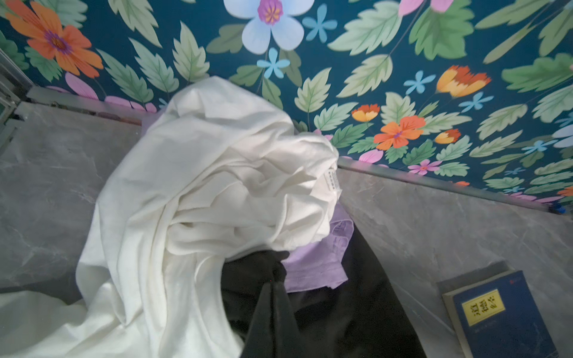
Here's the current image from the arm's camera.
Q1. What's the range from the camera to the white garment at (200, 186)? [cm]
A1. 20.7 centimetres

Q2. Checking: how far is the point at (389, 25) from my camera right now? [cm]
A2. 20.5 centimetres

Q3. Could you estimate how much farther the book at (502, 316) is from the camera than the point at (166, 32)? [cm]
A3. 10.3 centimetres

Q4. The book at (502, 316) from the white garment at (200, 186), distance? [cm]
A4. 51.0 centimetres

Q5. How far is the lilac cloth at (312, 269) from me, looking through this camera? [cm]
A5. 22.4 centimetres

Q6. What's the z-distance of the point at (52, 235) from the camera? [cm]
A6. 23.4 centimetres

